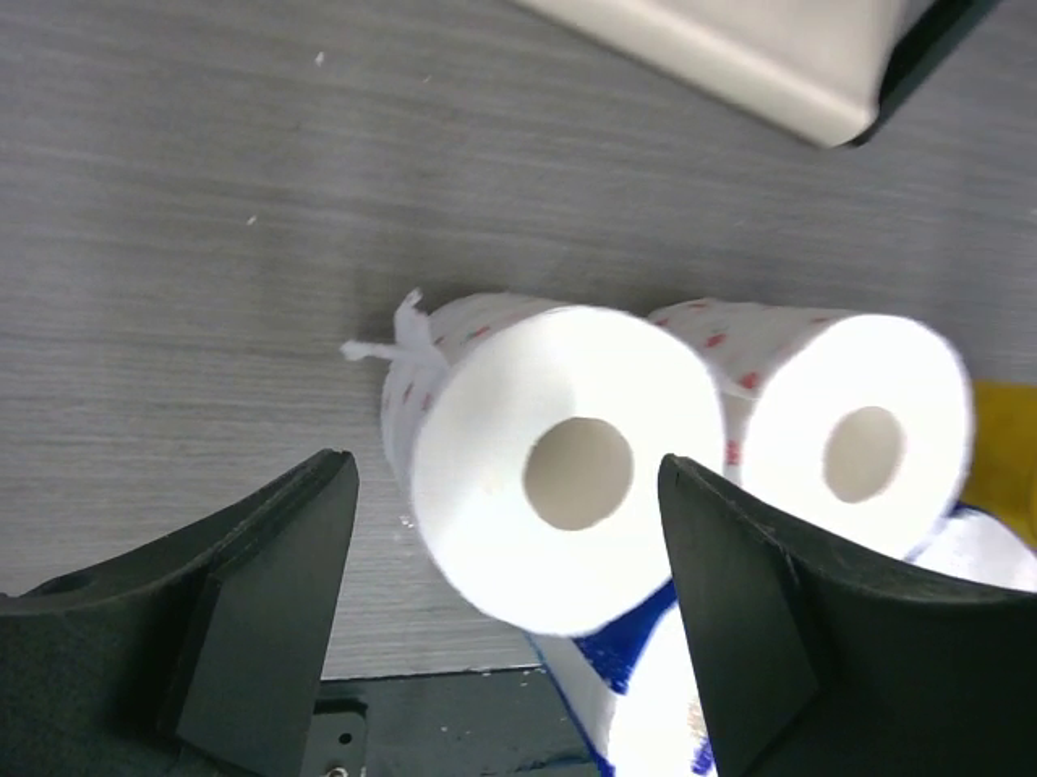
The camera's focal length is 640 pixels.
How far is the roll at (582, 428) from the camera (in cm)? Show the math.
Real size ≈ 10.6 cm
Edge pixels: (410, 502), (710, 374)
Apparent size = √((710 − 410)² + (502 − 374)²) = 326 px
Distance from the camera = focal length × real size / apparent size = 640 × 10.6 / 326 = 20.8 cm
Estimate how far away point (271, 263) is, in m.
0.27
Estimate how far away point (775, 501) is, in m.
0.23
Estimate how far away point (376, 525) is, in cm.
30.6
